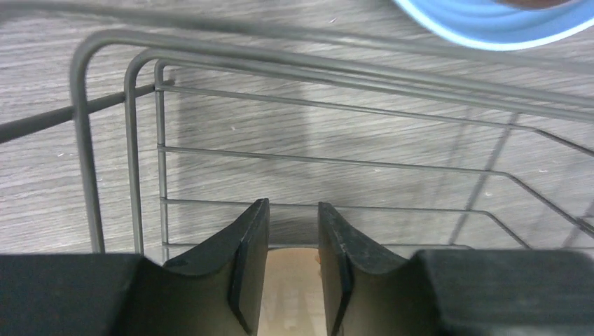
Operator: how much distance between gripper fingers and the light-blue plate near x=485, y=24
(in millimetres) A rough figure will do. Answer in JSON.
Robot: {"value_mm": 129}
